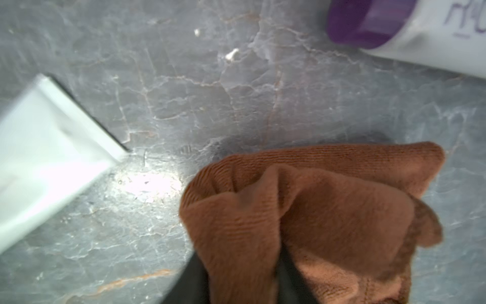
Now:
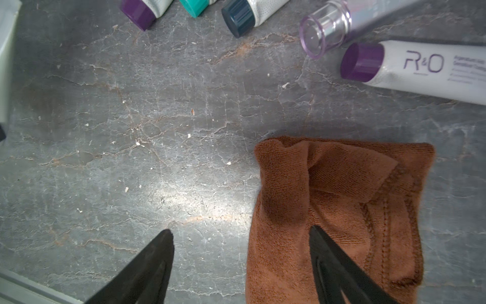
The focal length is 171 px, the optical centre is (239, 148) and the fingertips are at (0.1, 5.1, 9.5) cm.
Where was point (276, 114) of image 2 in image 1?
[221, 110]
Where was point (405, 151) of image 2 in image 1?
[409, 160]
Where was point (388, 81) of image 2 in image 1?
[409, 48]
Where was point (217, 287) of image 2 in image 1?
out of view
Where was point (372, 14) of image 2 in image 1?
out of view
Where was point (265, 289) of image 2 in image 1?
out of view
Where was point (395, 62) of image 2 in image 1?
[435, 12]
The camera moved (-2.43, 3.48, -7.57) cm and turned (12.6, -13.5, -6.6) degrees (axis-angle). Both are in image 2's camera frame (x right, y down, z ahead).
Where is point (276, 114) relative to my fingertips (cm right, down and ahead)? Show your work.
Same point in image 1: (221, 110)
Lens distortion: small
Without the rotation = (221, 110) rotated by (-12.6, 13.5, 6.6) degrees = (264, 149)
Parallax in y = 149 − 114 = 35 px
Pixels from centre = 149 − 148 = 1 px
Depth = (focal length × move down − pixels from centre × move ahead) ÷ parallax = (171 × 3.48 − 1 × (-7.57)) ÷ 35 = (595.08 − (-7.57)) ÷ 35 = 602.65 ÷ 35 = 17.2 cm
Right of the camera ≈ 3.8 cm
Down from the camera ≈ -3.2 cm
From the fingertips = (right, down, depth) − fingertips = (3.8, -3.2, 17.2) − (0.1, 5.1, 9.5) = (3.7, -8.3, 7.7) cm
Between the fingers? no
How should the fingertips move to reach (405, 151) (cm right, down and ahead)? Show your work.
Same point in image 1: (409, 160)
Lens distortion: small
Without the rotation = (409, 160) rotated by (-12.6, 13.5, 6.6) degrees = (528, 243)
Parallax in x = 528 − 405 = 123 px
Pixels from centre = 528 − 239 = 289 px
Depth = (focal length × move right − pixels from centre × move ahead) ÷ parallax = (171 × (-2.43) − 289 × (-7.57)) ÷ 123 = (-415.53 − (-2187.73)) ÷ 123 = 1772.2 ÷ 123 = 14.4 cm
Right of the camera = (x − centre x) × depth ÷ focal length = (405 − 239) × 14.4 ÷ 171 = 14.0 cm
Down from the camera = (y − centre y) × depth ÷ focal length = (151 − 148) × 14.4 ÷ 171 = 0.3 cm
From the fingertips = (right, down, depth) − fingertips = (14.0, 0.3, 14.4) − (0.1, 5.1, 9.5) = (13.9, -4.8, 4.9) cm
Between the fingers? no
